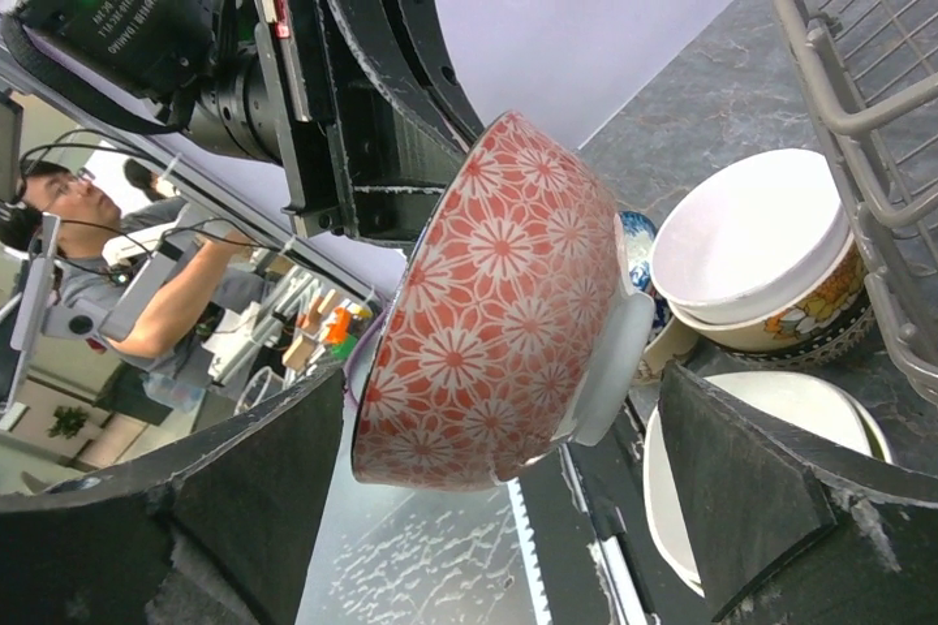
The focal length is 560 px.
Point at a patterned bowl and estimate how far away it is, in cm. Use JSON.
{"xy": [511, 285], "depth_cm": 12.0}
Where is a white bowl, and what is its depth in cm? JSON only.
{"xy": [752, 235], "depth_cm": 30.1}
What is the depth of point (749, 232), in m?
0.303
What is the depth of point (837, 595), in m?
0.070
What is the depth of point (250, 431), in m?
0.097
